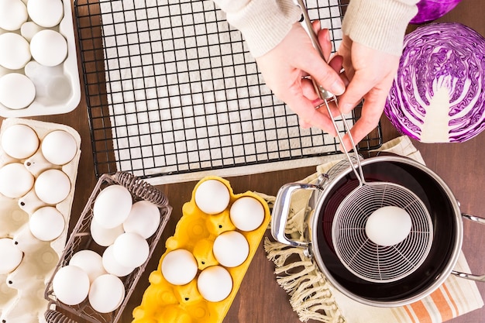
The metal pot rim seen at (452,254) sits 92.8cm from the camera.
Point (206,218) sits 107.2cm from the camera.
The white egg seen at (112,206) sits 98.9cm from the camera.
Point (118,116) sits 111.0cm from the camera.
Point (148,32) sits 110.3cm from the camera.
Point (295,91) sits 90.7cm from the camera.
